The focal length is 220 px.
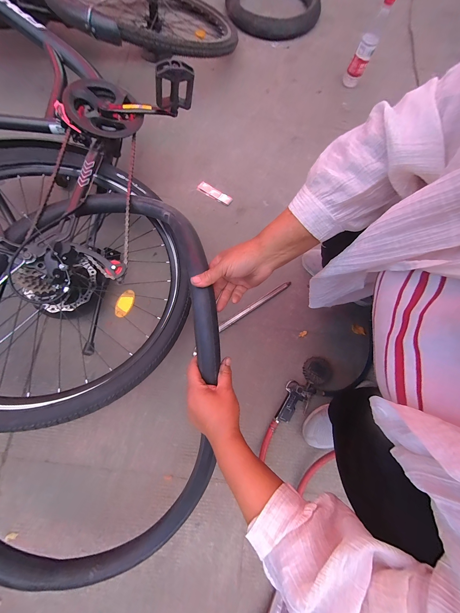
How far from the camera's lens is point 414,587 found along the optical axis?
0.169 meters

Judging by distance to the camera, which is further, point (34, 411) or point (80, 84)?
point (80, 84)

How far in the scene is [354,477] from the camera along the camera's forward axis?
289mm

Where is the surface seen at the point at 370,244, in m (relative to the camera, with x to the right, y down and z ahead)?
(0.157, -0.069, 0.243)

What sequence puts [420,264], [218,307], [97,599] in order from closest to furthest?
[420,264] < [218,307] < [97,599]

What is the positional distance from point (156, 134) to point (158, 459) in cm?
103.3

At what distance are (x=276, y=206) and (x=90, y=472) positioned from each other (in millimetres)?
926

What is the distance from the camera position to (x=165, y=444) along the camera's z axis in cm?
56.0

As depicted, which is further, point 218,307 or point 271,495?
point 218,307

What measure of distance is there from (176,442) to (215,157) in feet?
3.079

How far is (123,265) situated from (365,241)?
17.96 inches

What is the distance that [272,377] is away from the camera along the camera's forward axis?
60.8cm

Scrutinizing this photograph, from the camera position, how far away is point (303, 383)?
0.600 m

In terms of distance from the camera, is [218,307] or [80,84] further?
[80,84]

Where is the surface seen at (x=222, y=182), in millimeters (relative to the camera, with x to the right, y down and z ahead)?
(-25, -434, 758)

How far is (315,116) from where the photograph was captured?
0.843m

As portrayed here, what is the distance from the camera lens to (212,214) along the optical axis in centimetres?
72.7

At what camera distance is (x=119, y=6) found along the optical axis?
82.1 centimetres

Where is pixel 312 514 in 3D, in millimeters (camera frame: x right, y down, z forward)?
(92, 233, 244)

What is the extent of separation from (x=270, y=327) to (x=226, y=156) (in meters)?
0.650

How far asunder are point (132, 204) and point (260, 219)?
1.319 ft

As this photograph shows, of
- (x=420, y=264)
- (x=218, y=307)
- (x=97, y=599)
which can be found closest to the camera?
(x=420, y=264)

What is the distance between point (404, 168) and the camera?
0.215 meters
